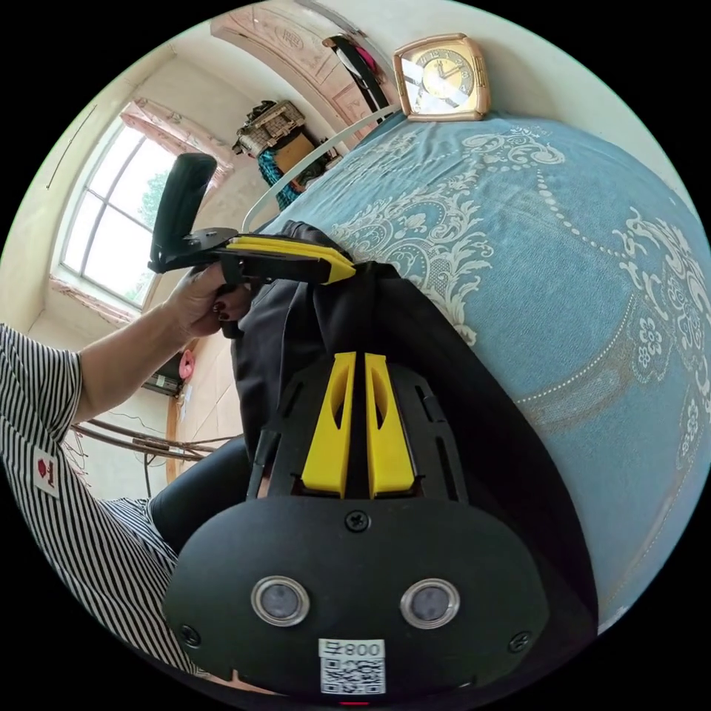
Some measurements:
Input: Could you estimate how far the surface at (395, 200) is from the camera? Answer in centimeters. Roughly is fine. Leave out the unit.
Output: 36
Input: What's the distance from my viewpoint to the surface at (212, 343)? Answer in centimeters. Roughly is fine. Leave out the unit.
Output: 262
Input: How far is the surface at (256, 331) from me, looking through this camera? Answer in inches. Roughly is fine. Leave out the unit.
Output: 15
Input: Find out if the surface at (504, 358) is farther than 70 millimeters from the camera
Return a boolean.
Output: true
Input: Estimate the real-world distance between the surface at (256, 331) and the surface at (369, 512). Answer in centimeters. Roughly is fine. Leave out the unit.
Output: 39
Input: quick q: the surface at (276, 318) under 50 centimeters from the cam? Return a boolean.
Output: true
